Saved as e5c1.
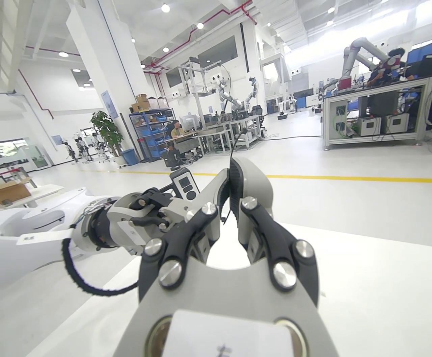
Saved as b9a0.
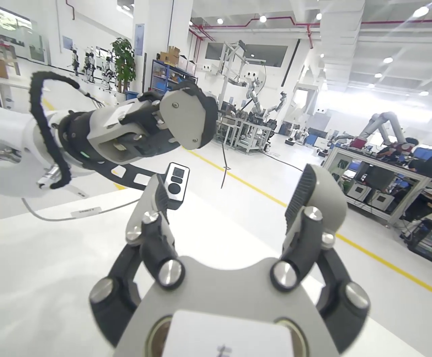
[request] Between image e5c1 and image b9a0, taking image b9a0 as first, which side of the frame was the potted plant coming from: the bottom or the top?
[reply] The top
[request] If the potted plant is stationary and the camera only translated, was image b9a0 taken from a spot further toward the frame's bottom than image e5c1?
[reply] Yes
